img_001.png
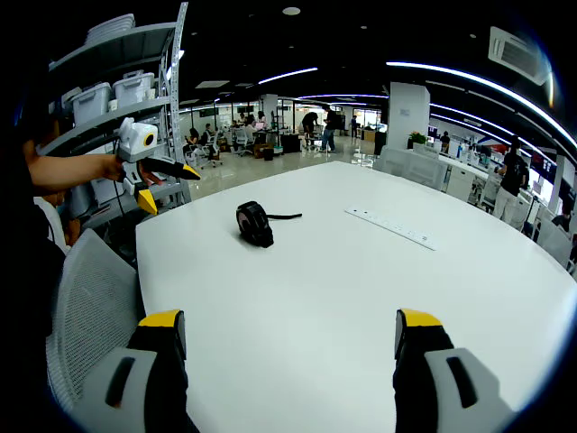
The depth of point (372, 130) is 515cm.
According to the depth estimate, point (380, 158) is 105cm from the camera.
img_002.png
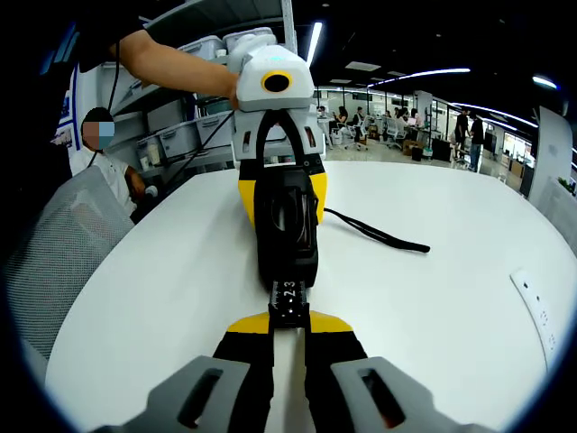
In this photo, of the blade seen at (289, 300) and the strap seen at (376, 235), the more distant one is the strap.
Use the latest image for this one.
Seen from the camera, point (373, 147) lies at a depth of 424cm.
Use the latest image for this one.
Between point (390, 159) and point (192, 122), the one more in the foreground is point (192, 122).
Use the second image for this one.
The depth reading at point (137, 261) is 19cm.
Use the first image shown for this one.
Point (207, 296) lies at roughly 30cm from the camera.
